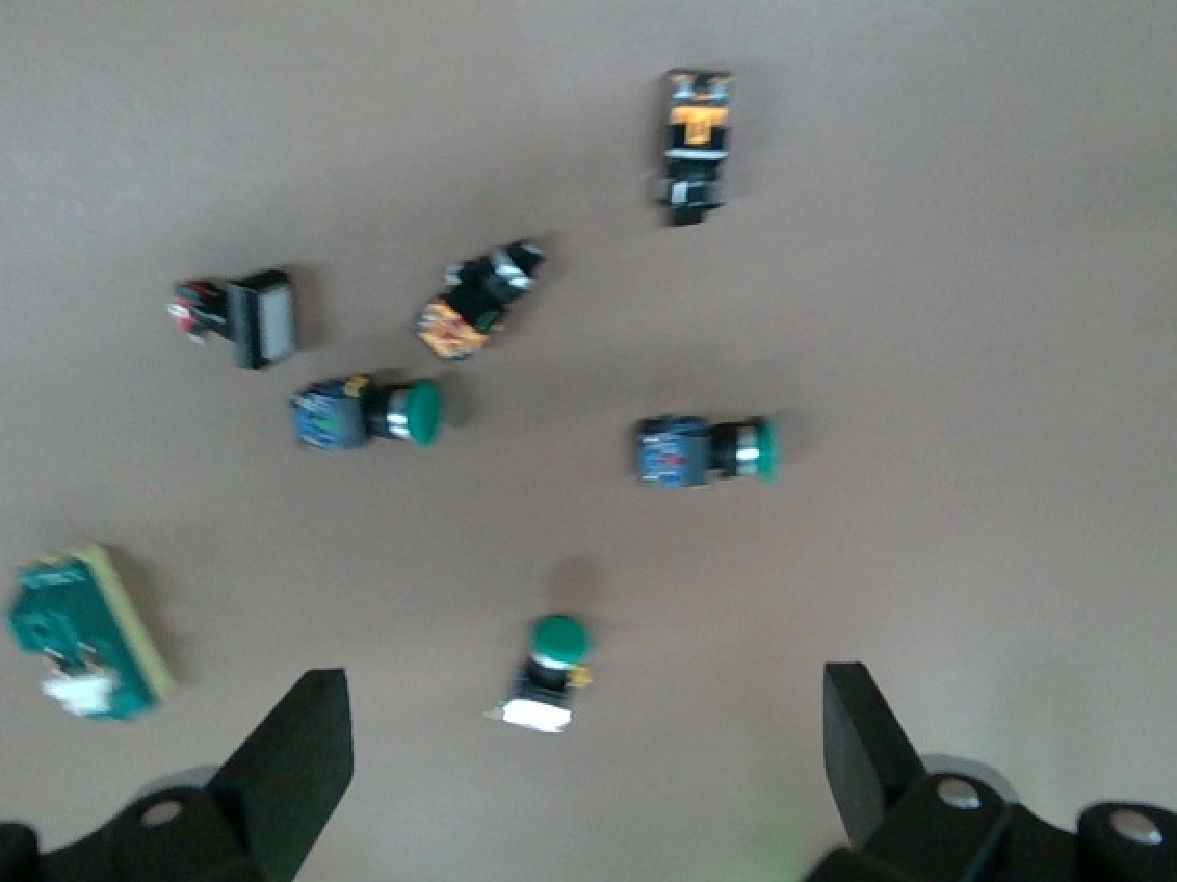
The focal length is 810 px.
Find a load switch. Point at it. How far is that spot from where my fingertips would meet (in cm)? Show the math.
Where the fingertips would meet: at (588, 679), depth ~ 16.4 cm
Load switch: at (88, 633), depth ~ 50.8 cm
Ahead = object depth - fingertip depth = 50.8 - 16.4 = 34.4 cm
Right of the fingertips ~ -34.2 cm
Down from the fingertips ~ 9.8 cm
Distance = sqrt(ahead**2 + right**2 + down**2) = sqrt(34.4**2 + (-34.2)**2 + 9.8**2) = 49.5 cm
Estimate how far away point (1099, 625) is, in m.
0.538
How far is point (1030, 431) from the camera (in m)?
0.485
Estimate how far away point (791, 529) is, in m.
0.514
